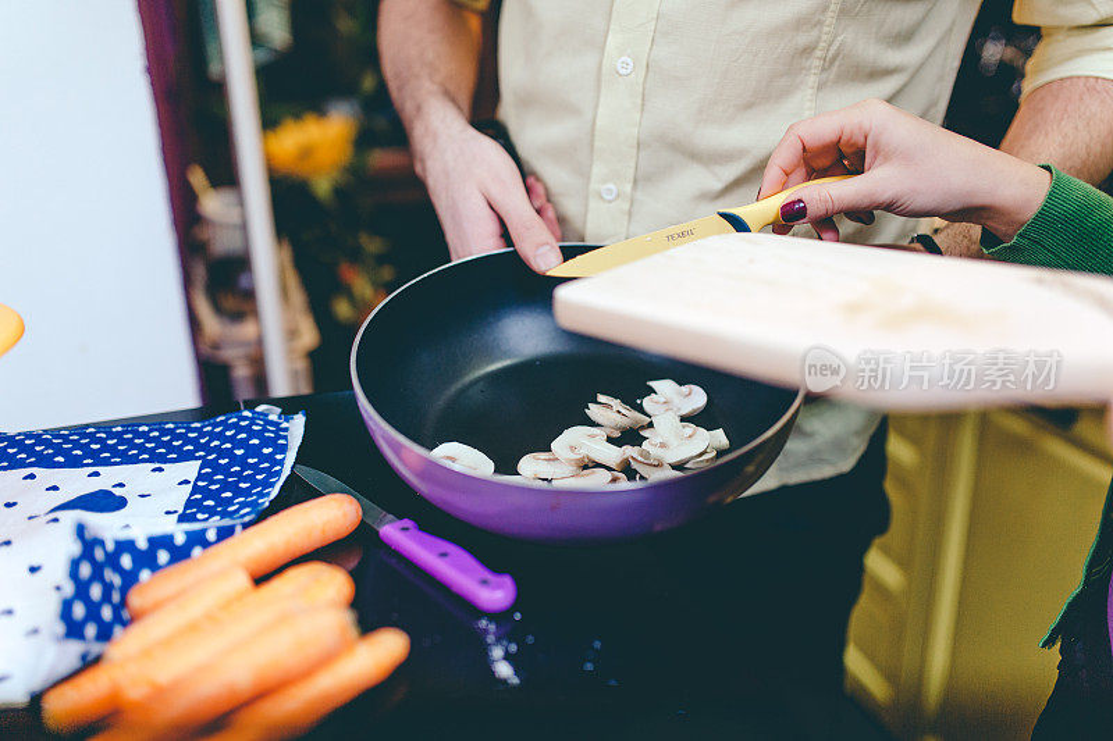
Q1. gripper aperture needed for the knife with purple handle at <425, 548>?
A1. Roughly 1.9 cm

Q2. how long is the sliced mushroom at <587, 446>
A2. Roughly 4.5 cm

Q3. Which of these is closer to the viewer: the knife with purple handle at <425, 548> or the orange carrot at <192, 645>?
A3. The orange carrot

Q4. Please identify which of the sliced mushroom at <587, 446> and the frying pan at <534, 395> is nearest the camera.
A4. The sliced mushroom

